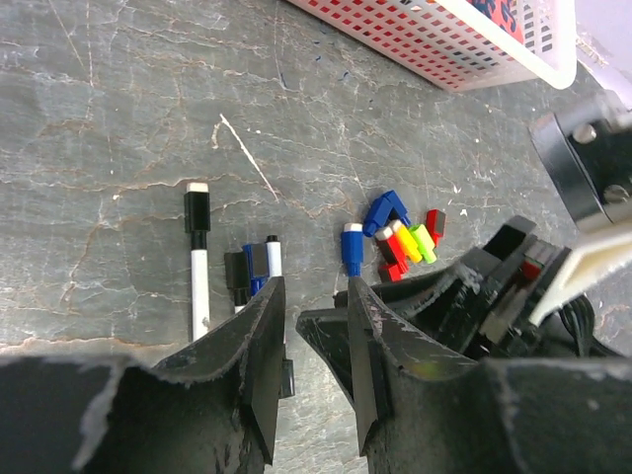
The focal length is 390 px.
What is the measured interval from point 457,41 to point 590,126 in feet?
0.717

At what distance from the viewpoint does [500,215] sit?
1.390ft

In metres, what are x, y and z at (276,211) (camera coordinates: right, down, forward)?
(-0.031, -0.017, 0.269)

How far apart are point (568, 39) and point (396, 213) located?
0.222 m

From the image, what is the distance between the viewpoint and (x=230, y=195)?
252 millimetres

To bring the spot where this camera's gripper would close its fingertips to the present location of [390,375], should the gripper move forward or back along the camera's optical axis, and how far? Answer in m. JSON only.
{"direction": "back", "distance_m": 0.085}

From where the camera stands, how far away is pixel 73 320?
19.5 centimetres

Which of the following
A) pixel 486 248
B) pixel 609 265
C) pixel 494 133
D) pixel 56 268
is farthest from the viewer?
pixel 494 133

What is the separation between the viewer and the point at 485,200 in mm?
411

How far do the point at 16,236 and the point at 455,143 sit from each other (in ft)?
1.210

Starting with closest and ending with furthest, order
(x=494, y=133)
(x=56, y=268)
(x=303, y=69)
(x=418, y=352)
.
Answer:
(x=418, y=352)
(x=56, y=268)
(x=303, y=69)
(x=494, y=133)

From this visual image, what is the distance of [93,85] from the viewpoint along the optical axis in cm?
21.5

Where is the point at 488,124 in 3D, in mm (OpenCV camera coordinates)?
(189, -127, 436)

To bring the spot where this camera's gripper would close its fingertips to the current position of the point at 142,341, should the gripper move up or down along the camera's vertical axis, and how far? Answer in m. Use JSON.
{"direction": "down", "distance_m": 0.039}

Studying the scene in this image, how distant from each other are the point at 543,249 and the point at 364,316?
9.5 centimetres

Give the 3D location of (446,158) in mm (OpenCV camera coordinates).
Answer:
(125, -78, 384)

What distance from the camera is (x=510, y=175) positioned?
1.467ft

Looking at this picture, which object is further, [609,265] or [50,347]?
[50,347]

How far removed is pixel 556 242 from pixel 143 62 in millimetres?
495

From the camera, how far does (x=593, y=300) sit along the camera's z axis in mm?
527

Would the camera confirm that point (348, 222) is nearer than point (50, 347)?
No

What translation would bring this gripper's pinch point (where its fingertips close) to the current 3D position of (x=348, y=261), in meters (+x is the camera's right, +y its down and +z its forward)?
(0.022, -0.001, 0.138)

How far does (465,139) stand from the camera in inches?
16.00

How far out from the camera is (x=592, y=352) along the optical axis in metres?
0.146

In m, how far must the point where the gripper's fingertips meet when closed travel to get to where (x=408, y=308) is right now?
0.037

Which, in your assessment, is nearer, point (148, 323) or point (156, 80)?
point (148, 323)

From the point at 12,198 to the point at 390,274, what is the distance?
0.242 metres
